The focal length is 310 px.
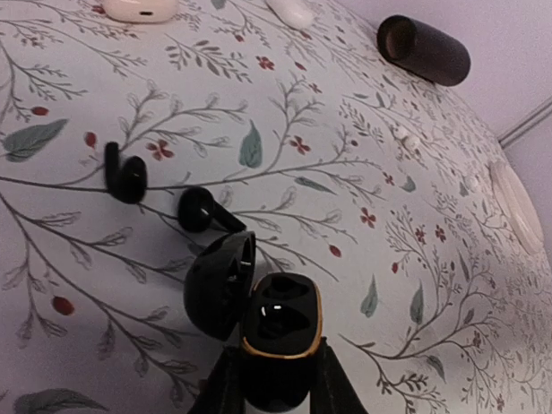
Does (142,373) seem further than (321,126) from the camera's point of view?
No

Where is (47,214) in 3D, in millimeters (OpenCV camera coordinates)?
(-85, 3, 92)

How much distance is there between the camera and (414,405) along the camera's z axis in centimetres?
13.5

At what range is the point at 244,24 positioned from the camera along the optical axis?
229mm

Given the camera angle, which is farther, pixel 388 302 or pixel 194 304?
pixel 388 302

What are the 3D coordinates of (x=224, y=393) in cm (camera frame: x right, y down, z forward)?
(-1.2, 4.5, 6.4)

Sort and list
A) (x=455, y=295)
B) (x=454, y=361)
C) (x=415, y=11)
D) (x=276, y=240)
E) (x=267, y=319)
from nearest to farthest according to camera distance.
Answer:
(x=267, y=319) → (x=276, y=240) → (x=454, y=361) → (x=455, y=295) → (x=415, y=11)

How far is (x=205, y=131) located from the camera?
151mm

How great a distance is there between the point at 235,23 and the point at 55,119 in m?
0.174

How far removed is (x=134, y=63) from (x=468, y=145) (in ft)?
1.586

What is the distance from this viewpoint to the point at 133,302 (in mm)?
97

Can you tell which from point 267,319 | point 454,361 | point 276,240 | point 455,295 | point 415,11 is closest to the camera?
point 267,319

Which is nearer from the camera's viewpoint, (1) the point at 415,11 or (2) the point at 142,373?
(2) the point at 142,373

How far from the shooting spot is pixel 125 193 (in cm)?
10.6

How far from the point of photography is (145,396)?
0.083 meters

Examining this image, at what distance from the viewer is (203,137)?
0.489ft

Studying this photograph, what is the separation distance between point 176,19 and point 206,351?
0.702 feet

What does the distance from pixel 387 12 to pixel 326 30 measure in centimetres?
23.4

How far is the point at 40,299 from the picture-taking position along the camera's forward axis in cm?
7.9

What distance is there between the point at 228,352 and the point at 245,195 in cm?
8.3

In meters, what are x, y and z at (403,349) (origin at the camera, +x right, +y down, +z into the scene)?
(0.073, 0.081, 0.151)

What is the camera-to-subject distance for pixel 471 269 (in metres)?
0.238

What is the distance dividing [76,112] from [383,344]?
0.192 meters
